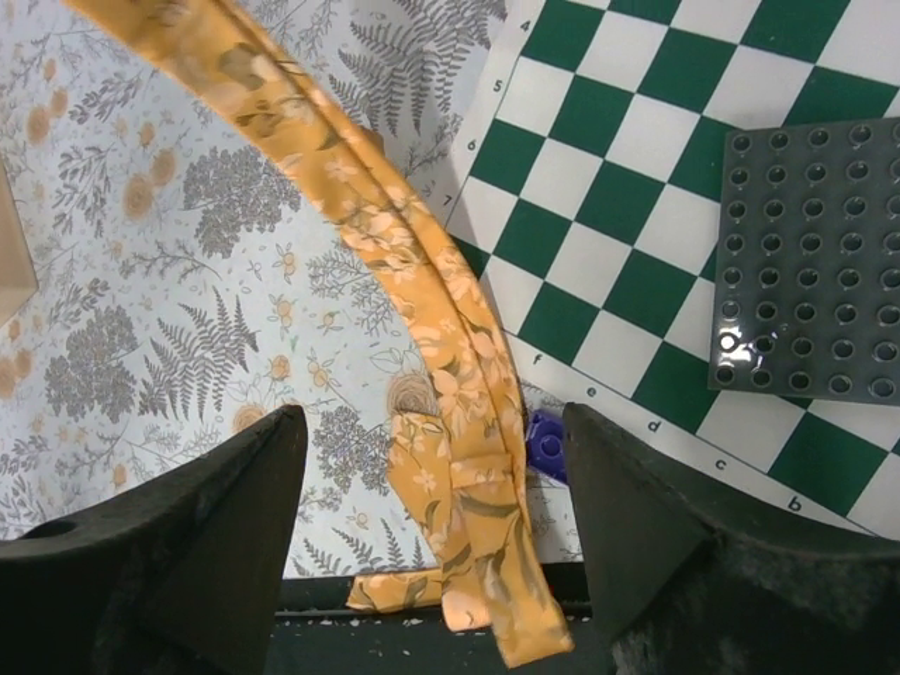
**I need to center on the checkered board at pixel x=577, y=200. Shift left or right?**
Right

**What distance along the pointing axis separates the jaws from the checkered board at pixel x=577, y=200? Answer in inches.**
7.9 inches

